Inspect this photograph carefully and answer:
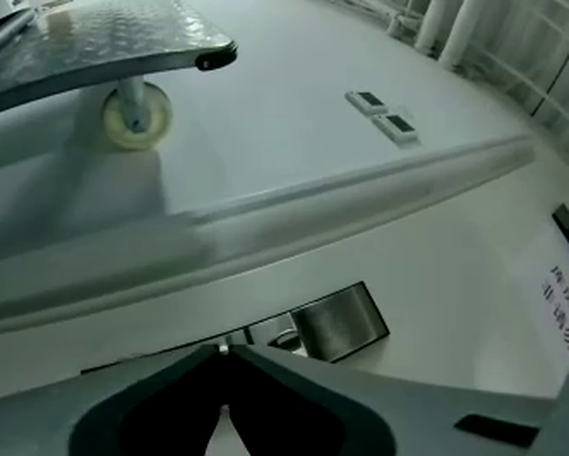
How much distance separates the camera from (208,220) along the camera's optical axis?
336mm

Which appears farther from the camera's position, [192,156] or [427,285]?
[192,156]

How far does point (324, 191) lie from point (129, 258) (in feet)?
0.975

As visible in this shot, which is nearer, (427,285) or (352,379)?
(352,379)

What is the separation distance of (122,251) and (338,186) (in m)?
0.334

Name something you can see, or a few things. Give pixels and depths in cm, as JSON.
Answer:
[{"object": "metal lock plate", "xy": [345, 319], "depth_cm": 28.5}]

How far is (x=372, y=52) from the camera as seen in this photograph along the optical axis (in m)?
0.934

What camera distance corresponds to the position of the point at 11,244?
10.24 inches

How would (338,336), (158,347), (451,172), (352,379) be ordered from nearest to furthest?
(352,379) → (158,347) → (338,336) → (451,172)

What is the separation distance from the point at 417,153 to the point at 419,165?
0.266 ft

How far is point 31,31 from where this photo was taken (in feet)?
1.007

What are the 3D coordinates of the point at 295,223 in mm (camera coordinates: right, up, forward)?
(16, 6, 360)

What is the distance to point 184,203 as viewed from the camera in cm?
37.2

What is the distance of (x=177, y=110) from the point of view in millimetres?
502

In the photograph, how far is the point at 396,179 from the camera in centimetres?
45.6

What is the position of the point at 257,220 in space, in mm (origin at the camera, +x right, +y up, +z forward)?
(-35, 10, 352)

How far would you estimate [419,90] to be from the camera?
2.558 feet

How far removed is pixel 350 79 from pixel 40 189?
833 millimetres
